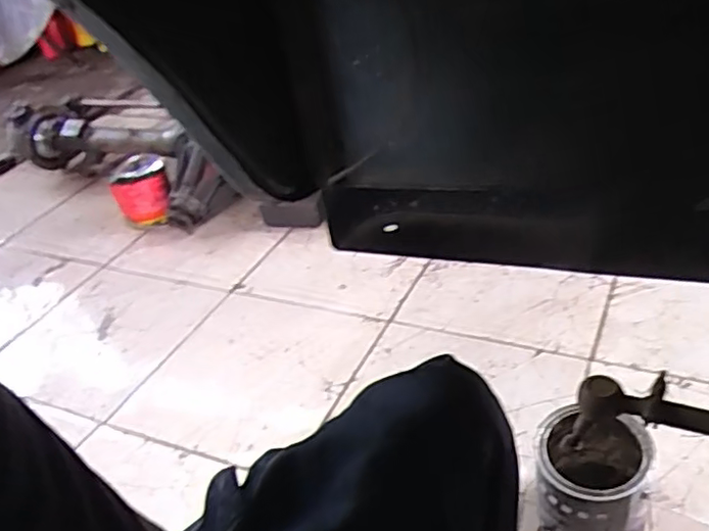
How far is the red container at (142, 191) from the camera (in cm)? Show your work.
Opposite edges: (140, 154), (140, 227)
Real size ≈ 19.1 cm
Size in pixels = 227 - 154 = 73 px
Focal length ≈ 640 px
Depth = focal length × real size / size in pixels = 640 × 19.1 / 73 = 167.5 cm
